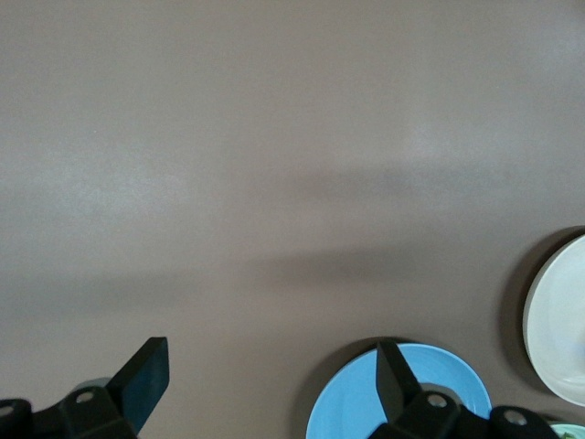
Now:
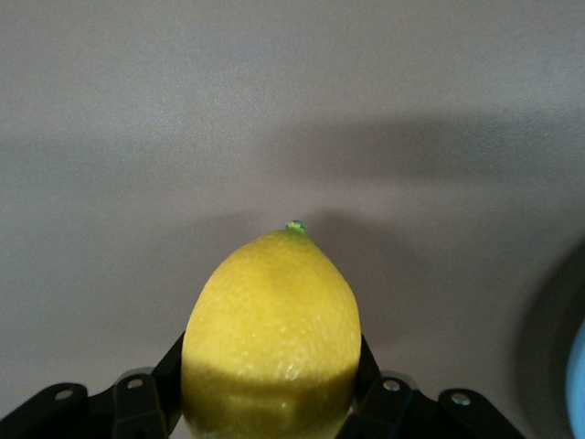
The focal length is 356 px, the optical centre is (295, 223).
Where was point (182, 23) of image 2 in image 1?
[88, 280]
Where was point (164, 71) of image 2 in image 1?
[78, 304]
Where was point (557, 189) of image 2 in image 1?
[291, 350]
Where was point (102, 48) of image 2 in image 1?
[41, 293]
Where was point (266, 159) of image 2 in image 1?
[137, 345]
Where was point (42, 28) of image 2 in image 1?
[4, 285]
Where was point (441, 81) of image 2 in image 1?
[226, 303]
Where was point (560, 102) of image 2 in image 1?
[284, 310]
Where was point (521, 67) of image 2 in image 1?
[263, 295]
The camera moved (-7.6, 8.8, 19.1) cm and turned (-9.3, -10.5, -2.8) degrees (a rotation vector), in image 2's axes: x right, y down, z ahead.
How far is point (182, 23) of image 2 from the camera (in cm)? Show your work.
Match in image 1: (88, 280)
Lens distortion: small
With the camera's turn undone = (88, 280) rotated by (9.3, 10.5, 2.8) degrees = (168, 212)
Parallax in y = 212 − 23 = 189 px
Pixels from centre = 212 − 223 = -11 px
Depth = (focal length × move down − pixels from centre × move ahead) ÷ parallax = (356 × 8.8 − (-11) × 19.1) ÷ 189 = (3132.8 − (-210.1)) ÷ 189 = 3342.9 ÷ 189 = 17.7 cm
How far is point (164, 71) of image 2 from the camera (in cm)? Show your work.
Match in image 1: (78, 304)
Lens distortion: small
With the camera's turn undone = (78, 304) rotated by (9.3, 10.5, 2.8) degrees = (161, 232)
Parallax in y = 232 − 71 = 161 px
Pixels from centre = 232 − 223 = 9 px
Depth = (focal length × move down − pixels from centre × move ahead) ÷ parallax = (356 × 8.8 − 9 × 19.1) ÷ 161 = (3132.8 − 171.9) ÷ 161 = 2960.9 ÷ 161 = 18.4 cm
